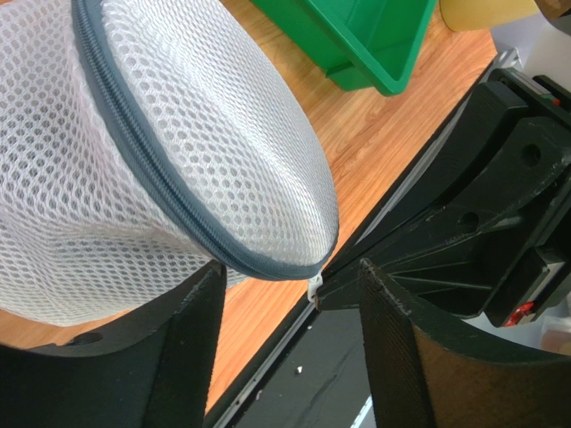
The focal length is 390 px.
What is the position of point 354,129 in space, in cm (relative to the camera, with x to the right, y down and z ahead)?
(6.8, -8.4, 38.3)

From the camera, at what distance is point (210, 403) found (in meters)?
0.297

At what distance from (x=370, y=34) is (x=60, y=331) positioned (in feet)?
1.226

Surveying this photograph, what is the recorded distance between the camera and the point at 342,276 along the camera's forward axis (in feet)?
0.585

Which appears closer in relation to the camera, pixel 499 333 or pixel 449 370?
pixel 449 370

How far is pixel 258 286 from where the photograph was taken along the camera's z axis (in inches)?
12.64

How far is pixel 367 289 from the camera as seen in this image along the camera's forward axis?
128 mm

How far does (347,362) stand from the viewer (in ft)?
1.245

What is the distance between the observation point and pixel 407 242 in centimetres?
16.4

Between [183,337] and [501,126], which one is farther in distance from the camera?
[501,126]

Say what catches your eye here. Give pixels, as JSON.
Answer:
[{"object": "laundry bag", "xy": [41, 169]}, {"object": "grey-blue zip", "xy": [141, 169]}]

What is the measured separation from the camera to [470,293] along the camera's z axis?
179 mm

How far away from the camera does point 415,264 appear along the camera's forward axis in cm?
17.1

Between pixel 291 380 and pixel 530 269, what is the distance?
0.798 feet

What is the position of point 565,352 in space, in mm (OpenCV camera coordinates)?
(458, 226, 613)

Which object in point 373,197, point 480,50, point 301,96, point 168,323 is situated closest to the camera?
point 168,323

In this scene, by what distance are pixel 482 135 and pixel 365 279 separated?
0.073 meters

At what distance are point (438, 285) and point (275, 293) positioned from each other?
7.01 inches
